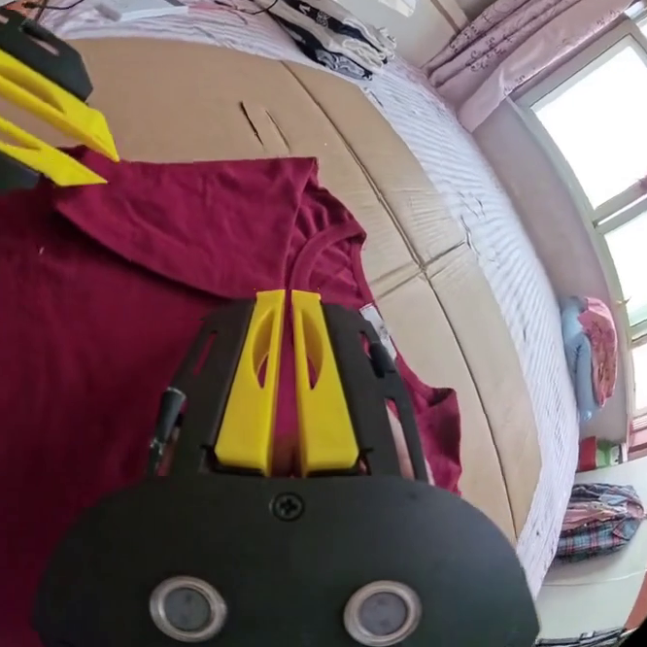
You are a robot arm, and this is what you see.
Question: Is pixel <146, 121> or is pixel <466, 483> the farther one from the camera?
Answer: pixel <466, 483>

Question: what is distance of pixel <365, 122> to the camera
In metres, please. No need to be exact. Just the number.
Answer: 0.53

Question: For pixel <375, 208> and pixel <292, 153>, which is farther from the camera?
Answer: pixel <375, 208>

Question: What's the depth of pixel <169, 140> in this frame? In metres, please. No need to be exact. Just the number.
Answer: 0.23

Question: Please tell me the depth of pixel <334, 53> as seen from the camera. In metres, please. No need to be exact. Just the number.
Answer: 0.56

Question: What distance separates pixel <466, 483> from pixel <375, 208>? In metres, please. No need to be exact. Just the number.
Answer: 0.47

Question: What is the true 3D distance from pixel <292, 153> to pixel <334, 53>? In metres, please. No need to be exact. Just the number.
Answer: 0.59

